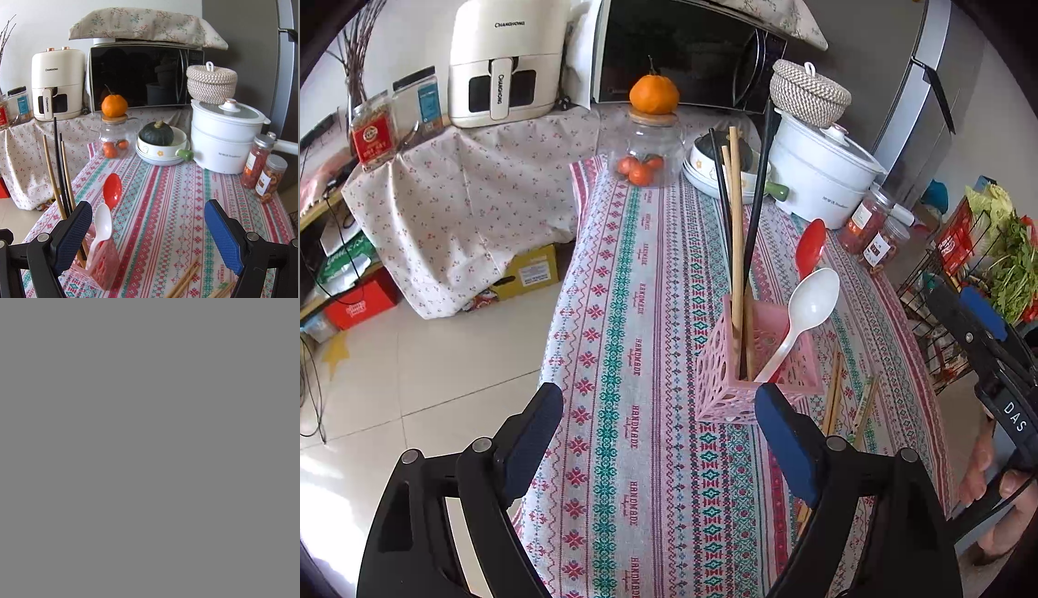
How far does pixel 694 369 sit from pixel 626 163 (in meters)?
0.368

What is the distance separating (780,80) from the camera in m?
0.376

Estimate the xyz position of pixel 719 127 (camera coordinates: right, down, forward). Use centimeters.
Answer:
(15.7, -48.4, 62.0)

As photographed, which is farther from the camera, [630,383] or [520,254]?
[520,254]

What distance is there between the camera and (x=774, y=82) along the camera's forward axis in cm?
39.1

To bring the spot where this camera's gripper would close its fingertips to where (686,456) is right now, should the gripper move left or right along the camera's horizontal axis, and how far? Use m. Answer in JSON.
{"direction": "right", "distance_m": 0.023}

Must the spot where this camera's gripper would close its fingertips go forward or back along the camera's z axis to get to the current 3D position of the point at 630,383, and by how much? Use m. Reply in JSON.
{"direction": "forward", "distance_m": 0.134}

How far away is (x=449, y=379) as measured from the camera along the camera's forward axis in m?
0.504

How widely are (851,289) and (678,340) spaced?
33.9 centimetres

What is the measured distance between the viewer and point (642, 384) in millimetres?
266

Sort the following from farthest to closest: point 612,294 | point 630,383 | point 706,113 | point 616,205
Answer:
point 706,113 > point 616,205 > point 612,294 > point 630,383

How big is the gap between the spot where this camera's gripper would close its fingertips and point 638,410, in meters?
0.134

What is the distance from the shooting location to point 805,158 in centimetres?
40.4

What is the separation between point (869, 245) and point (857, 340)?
219 mm

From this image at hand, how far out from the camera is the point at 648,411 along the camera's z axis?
0.823 feet

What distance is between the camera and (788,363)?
0.737 feet

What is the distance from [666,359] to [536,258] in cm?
46.7

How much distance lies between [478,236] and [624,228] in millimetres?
362

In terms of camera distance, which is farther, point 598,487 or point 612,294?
point 612,294

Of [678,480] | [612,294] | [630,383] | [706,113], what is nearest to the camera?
[678,480]

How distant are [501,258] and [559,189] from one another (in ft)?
0.661

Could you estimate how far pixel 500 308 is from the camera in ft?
2.076

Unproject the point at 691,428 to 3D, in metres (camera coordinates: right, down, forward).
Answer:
(0.029, 0.110, 0.248)

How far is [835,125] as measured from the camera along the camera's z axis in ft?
1.289

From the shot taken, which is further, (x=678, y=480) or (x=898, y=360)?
(x=898, y=360)

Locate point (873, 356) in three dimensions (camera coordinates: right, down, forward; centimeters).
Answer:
(32.0, 7.0, 33.3)

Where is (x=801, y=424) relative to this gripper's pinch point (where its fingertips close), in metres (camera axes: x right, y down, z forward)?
(0.047, 0.003, -0.051)
